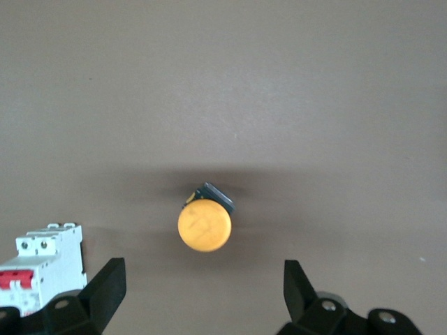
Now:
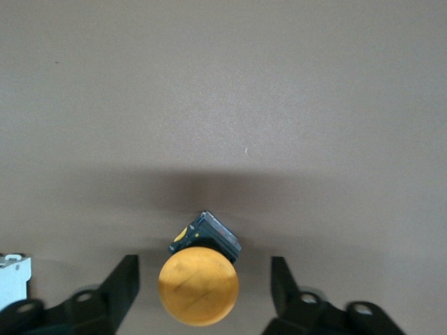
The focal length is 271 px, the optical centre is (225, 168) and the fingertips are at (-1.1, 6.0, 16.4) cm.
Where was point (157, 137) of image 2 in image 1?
[168, 130]
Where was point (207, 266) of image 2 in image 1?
[209, 210]
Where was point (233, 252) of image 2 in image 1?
[229, 208]
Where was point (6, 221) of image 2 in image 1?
[61, 199]
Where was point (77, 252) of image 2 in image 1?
[114, 220]
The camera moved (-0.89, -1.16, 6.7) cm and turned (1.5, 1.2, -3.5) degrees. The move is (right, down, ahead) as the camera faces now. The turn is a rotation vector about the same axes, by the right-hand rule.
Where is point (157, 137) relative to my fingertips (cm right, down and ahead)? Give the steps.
In image 1: (168, 130)
Lens distortion: small
With the camera's turn undone = (168, 130) rotated by (-1.5, -1.2, 3.5) degrees = (164, 133)
Disparity in x = 164 − 157 = 7 px, too small to triangulate
Depth ≈ 20.0 cm
Right of the camera = (x − centre x) × depth / focal length = (157 − 225) × 20.0 / 271 = -5.0 cm
Down from the camera = (y − centre y) × depth / focal length = (137 − 168) × 20.0 / 271 = -2.3 cm
From the fingertips = (right, down, depth) − fingertips = (-5.0, -2.3, 20.0) − (-1.1, 6.0, 16.4) = (-3.9, -8.3, 3.6) cm
Between the fingers? no
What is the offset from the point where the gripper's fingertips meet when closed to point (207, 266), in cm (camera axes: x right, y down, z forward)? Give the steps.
In image 1: (209, 210)
Lens distortion: small
With the camera's turn undone = (209, 210) rotated by (-1.5, -1.2, 3.5) degrees = (200, 216)
Disparity in y = 216 − 266 = -50 px
Pixels from centre = 216 − 168 = 48 px
Depth = (focal length × move down − pixels from centre × move ahead) / disparity = (271 × (-1.16) − 48 × 6.7) / (-50) = (-314.36 − 321.6) / (-50) = -635.96 / (-50) = 12.7 cm
Right of the camera = (x − centre x) × depth / focal length = (207 − 225) × 12.7 / 271 = -0.8 cm
Down from the camera = (y − centre y) × depth / focal length = (266 − 168) × 12.7 / 271 = 4.6 cm
From the fingertips = (right, down, depth) − fingertips = (-0.8, 4.6, 12.7) − (-1.1, 6.0, 16.4) = (0.3, -1.4, -3.7) cm
Between the fingers? maybe
